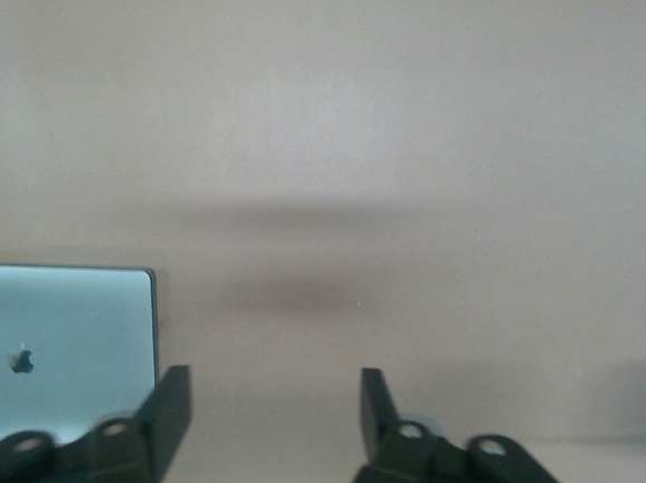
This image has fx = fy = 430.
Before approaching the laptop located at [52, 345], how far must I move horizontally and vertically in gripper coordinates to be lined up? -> left: 27.4 centimetres; down: 10.7 centimetres
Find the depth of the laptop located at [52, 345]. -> 48.4 centimetres
